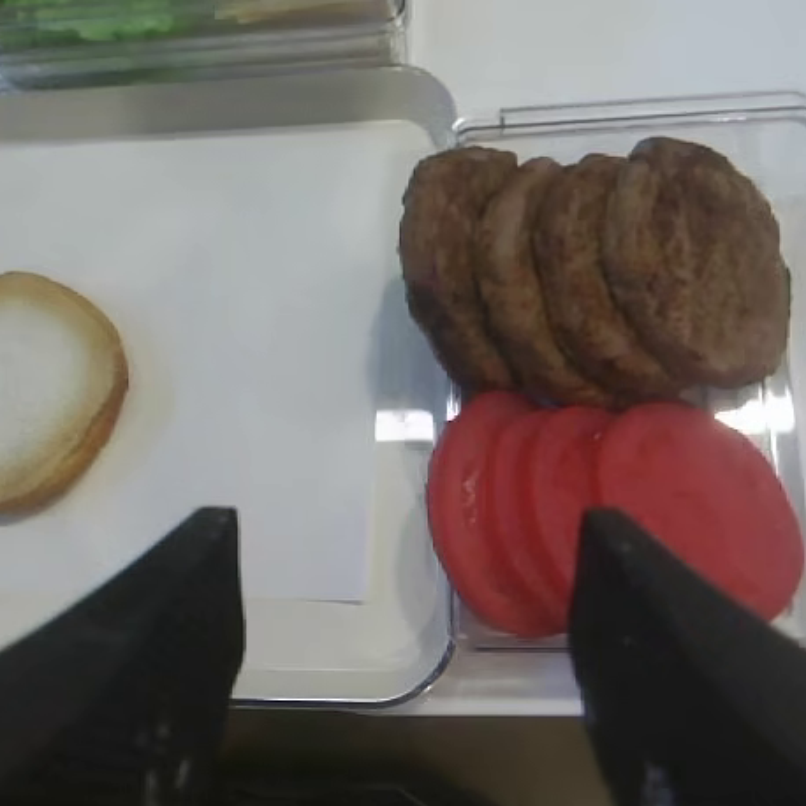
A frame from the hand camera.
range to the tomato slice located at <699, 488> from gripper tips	20 cm.
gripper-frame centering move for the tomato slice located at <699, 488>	10 cm right, 7 cm down.
